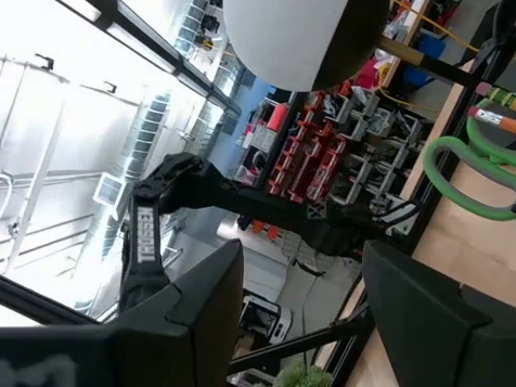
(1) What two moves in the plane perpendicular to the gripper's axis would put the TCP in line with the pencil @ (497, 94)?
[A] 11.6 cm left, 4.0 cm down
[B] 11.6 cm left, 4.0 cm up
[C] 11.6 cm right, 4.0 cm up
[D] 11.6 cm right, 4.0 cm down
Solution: [C]
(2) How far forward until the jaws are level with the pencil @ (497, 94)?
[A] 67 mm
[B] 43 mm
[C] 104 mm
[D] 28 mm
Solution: [C]
